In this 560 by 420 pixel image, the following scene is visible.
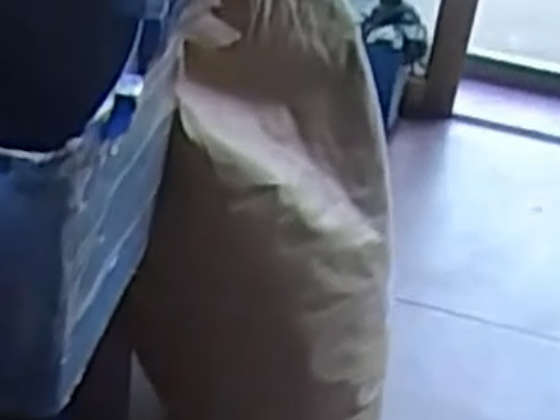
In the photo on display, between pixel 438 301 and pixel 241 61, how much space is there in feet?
2.71

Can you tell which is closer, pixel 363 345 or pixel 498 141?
pixel 363 345

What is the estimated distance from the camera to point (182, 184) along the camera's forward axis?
1.16 meters

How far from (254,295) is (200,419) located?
0.21 m

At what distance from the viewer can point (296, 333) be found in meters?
1.25

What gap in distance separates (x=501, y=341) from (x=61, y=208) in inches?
45.29

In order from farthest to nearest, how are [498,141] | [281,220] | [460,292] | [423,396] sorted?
[498,141] → [460,292] → [423,396] → [281,220]

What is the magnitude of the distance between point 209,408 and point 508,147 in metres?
1.02

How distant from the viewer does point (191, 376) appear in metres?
1.34

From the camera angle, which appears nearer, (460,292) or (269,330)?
(269,330)

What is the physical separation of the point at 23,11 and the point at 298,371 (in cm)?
50.9

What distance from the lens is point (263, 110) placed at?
1244 millimetres

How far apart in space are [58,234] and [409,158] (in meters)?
1.44

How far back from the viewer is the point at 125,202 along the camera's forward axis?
976 mm

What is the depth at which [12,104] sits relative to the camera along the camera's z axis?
1.14 m

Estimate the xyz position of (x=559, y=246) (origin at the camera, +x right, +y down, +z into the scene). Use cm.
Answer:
(47.9, 6.4, 199.3)

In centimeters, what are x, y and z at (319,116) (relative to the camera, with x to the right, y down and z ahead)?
(4.3, -10.3, 127.3)

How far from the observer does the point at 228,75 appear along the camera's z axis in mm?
1218

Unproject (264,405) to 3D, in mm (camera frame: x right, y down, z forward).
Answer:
(-18, 228, 1320)

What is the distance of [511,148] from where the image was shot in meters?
2.15

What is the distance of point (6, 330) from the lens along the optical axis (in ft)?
2.85

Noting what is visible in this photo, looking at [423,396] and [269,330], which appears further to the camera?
[423,396]

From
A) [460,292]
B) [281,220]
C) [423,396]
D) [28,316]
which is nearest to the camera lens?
[28,316]
